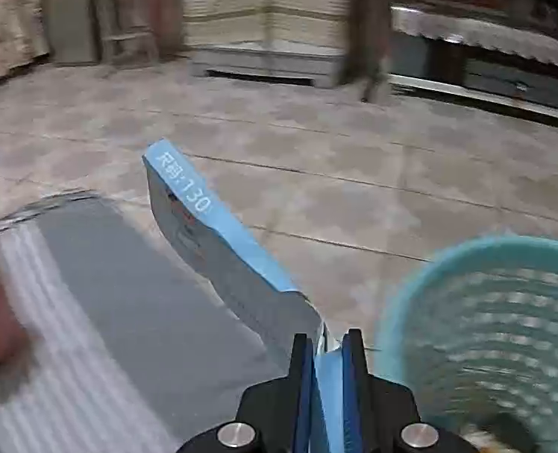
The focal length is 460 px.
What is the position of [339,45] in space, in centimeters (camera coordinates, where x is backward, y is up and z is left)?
(-187.7, 78.7, -25.0)

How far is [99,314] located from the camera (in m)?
0.296

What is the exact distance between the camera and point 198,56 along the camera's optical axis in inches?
82.20

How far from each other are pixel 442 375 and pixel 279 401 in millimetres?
336

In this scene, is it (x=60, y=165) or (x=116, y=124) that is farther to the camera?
(x=116, y=124)

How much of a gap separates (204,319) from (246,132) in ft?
4.567

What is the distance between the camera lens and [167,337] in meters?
0.283

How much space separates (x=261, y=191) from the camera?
131.8 centimetres

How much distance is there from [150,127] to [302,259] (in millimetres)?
933

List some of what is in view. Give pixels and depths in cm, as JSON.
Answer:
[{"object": "basket", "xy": [550, 357], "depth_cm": 35.8}, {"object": "counter", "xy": [116, 327], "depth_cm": 28.9}]

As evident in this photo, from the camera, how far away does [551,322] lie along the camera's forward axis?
34.5cm

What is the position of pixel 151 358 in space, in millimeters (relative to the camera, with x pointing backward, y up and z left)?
(-270, -80, 80)

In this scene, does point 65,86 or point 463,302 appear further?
point 65,86

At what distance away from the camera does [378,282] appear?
1013mm

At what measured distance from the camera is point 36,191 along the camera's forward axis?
4.400 feet

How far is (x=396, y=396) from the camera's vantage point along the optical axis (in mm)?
87

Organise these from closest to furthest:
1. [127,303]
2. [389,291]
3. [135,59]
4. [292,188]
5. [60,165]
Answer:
[127,303] < [389,291] < [292,188] < [60,165] < [135,59]

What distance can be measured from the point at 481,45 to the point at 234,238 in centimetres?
195.7
